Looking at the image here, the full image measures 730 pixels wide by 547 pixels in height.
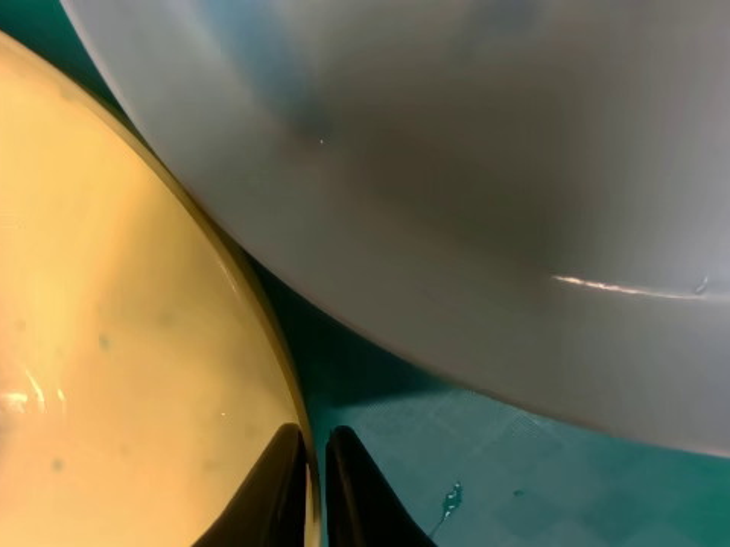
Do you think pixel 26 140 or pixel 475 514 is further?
pixel 475 514

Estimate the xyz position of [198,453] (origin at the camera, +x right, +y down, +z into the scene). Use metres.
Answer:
(-0.039, 0.043, 0.113)

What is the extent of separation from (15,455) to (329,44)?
13.2 centimetres

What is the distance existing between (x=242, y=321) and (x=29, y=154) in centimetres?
5.6

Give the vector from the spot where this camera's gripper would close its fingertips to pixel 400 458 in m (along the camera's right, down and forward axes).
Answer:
(0.018, 0.007, 0.017)

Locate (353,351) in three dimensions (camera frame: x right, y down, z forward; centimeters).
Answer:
(-0.3, 1.6, 10.4)

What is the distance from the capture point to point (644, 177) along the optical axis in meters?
0.080

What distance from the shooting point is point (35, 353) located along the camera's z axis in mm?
112

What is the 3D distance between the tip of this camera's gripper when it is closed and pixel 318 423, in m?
0.016

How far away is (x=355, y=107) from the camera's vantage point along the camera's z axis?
3.25 inches

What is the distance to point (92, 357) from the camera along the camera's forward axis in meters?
0.109

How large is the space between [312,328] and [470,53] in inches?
2.30

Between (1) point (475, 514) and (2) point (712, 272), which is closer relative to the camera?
(2) point (712, 272)

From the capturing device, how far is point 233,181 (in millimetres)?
82

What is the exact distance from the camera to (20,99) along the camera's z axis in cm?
9.1

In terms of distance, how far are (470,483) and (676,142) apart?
0.078 metres

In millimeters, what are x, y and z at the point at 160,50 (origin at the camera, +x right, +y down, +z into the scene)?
(-33, -36, 77)

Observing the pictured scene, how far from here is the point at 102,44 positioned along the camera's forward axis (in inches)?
2.82

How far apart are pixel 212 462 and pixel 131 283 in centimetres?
4.6

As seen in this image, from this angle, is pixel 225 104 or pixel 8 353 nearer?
pixel 225 104

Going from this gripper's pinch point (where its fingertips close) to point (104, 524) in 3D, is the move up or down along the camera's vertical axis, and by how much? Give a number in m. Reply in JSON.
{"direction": "down", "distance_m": 0.034}

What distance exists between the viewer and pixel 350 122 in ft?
0.273

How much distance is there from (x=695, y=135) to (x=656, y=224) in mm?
14

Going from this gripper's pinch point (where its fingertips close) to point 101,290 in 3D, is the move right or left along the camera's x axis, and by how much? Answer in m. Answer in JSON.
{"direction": "left", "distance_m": 0.048}

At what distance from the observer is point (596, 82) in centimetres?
7.7
